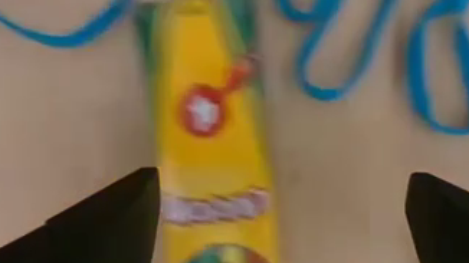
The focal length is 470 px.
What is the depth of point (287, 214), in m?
0.142
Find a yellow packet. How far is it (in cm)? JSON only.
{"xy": [209, 168], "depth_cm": 12.3}
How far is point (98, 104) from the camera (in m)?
0.139
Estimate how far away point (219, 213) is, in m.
0.123
